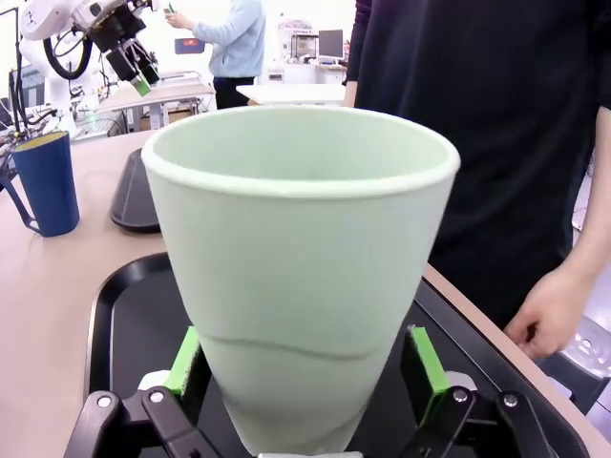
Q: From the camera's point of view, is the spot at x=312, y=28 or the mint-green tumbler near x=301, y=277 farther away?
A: Looks like the spot at x=312, y=28.
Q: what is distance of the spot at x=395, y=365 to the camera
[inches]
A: Looks like 8.7 inches.
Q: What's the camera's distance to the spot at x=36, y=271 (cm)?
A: Close to 29.0 centimeters.
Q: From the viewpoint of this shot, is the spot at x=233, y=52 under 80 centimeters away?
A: No.
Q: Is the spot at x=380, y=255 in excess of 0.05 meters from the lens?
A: Yes.
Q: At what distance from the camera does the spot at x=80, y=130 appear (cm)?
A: It's about 155.1 centimeters away.
